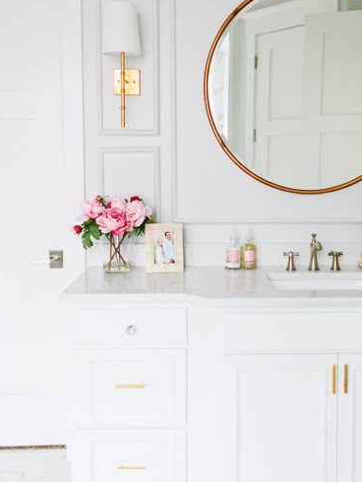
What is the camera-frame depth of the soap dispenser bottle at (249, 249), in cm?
250.0
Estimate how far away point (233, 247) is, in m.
2.461
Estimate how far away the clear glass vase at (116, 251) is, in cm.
253.5
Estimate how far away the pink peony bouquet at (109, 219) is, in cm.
237.3
